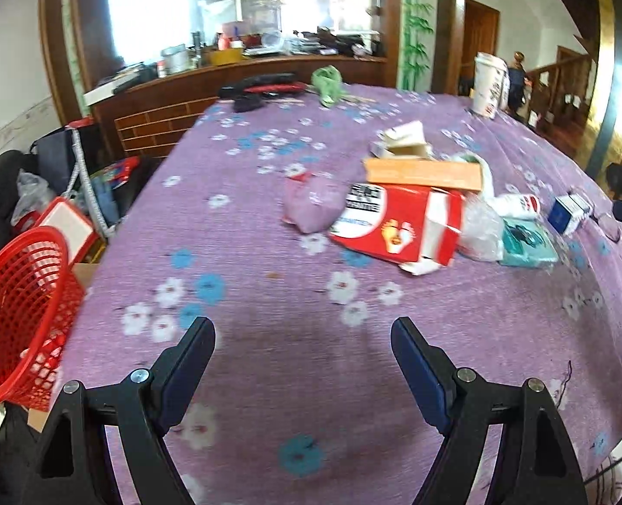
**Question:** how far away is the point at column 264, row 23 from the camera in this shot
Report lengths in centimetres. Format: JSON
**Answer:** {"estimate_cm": 70.4}

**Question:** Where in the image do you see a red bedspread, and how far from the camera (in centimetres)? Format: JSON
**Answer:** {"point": null, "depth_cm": null}

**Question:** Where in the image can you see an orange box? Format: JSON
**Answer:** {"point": [422, 173]}

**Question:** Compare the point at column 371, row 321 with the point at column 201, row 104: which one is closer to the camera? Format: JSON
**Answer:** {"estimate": "point at column 371, row 321"}

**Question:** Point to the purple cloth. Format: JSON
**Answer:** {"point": [262, 372]}

